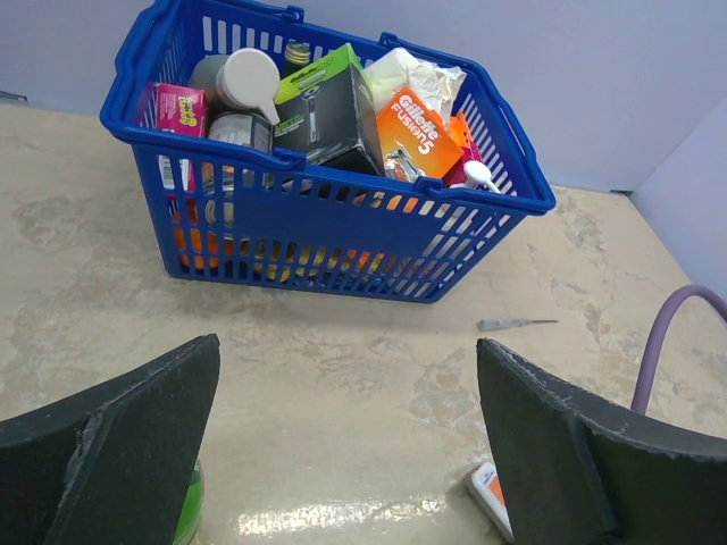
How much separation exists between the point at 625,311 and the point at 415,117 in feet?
1.526

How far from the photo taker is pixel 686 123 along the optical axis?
0.839 m

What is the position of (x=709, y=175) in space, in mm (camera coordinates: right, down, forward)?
(640, -190, 827)

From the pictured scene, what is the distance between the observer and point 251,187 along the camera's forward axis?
37.5 centimetres

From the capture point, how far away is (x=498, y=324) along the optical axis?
58.4cm

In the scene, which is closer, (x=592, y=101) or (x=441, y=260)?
(x=441, y=260)

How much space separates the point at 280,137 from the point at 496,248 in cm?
39.3

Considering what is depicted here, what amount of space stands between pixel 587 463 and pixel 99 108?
74.0cm

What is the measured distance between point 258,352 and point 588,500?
415 mm

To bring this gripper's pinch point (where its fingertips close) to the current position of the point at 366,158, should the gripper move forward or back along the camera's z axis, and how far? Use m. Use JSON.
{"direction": "forward", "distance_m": 0.227}

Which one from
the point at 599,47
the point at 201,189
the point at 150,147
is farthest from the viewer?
the point at 599,47

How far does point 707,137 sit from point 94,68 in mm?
1040

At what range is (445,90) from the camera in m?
0.531

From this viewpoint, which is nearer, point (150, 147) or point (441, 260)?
point (150, 147)

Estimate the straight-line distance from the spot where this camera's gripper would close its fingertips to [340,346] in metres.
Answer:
0.350

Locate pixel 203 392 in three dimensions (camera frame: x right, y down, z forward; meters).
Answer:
(-0.050, 0.035, 0.133)

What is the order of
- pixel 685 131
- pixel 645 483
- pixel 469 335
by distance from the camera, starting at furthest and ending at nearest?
1. pixel 685 131
2. pixel 469 335
3. pixel 645 483

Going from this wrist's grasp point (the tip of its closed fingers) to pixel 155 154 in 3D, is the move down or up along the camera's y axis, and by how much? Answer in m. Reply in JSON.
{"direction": "up", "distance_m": 0.117}

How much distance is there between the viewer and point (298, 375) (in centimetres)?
45.7

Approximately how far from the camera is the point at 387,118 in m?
0.474

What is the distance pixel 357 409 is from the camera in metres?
0.453

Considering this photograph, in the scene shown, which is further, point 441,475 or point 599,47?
point 599,47

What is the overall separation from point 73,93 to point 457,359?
0.622 meters

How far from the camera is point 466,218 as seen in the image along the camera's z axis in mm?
427

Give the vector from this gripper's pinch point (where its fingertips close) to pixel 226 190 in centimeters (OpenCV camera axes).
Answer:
(-11.5, -9.8, 22.9)

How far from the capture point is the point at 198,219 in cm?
40.4

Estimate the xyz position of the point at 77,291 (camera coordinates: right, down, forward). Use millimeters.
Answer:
(-294, 15, 440)
